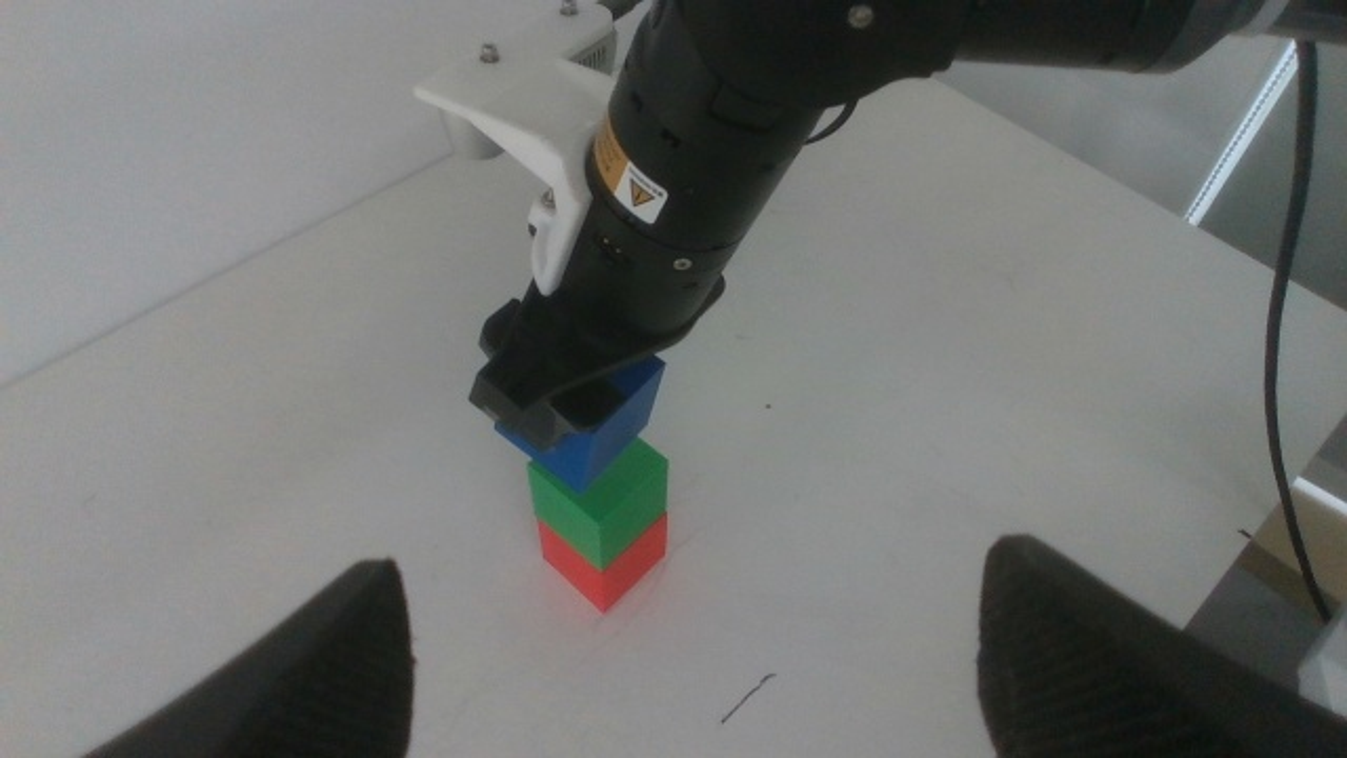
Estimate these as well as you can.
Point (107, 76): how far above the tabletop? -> Its height is 18.3 cm.
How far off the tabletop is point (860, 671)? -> Its height is 0.0 cm.
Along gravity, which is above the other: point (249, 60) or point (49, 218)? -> It's point (249, 60).
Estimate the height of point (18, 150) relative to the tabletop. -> Its height is 16.7 cm.
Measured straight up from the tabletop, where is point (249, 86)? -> Its height is 13.9 cm.
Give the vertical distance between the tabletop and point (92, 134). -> Its height is 15.6 cm.
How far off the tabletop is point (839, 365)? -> It's 0.0 cm up.
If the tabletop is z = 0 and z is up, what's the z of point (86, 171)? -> Its height is 13.8 cm.
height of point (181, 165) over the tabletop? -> It's 11.3 cm up.
